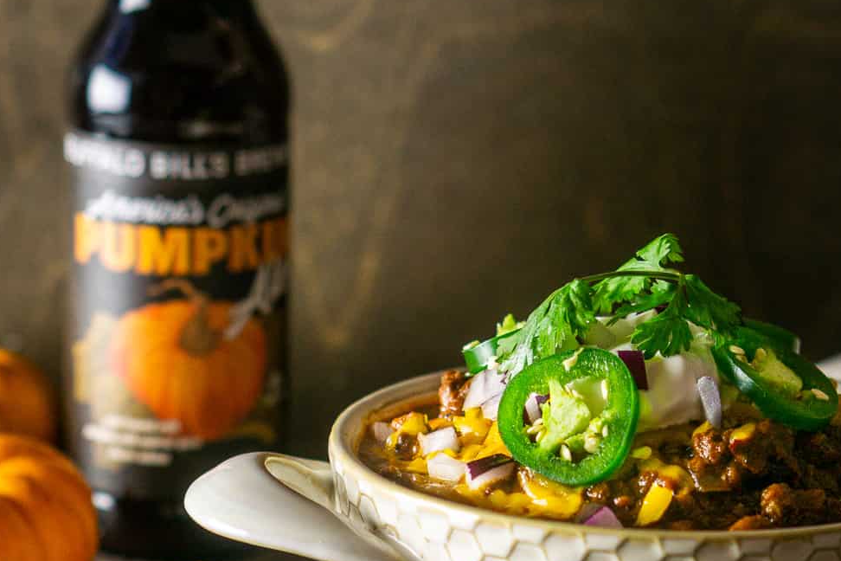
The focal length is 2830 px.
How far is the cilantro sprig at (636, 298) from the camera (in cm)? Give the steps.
Edges: (506, 380), (702, 281)
Physical size ≈ 4.6 cm
Size in pixels = √((702 − 506)² + (380 − 281)²) = 220 px
Depth = focal length × physical size ÷ size in pixels = 2830 × 4.6 ÷ 220 = 59.2 cm
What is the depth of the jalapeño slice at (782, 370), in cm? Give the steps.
Edges: (732, 329), (825, 427)
Physical size ≈ 2.8 cm
Size in pixels = √((825 − 732)² + (427 − 329)²) = 135 px
Depth = focal length × physical size ÷ size in pixels = 2830 × 2.8 ÷ 135 = 58.7 cm
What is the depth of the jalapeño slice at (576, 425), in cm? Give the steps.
Edges: (497, 414), (640, 414)
Physical size ≈ 2.9 cm
Size in pixels = 640 − 497 = 143 px
Depth = focal length × physical size ÷ size in pixels = 2830 × 2.9 ÷ 143 = 57.4 cm
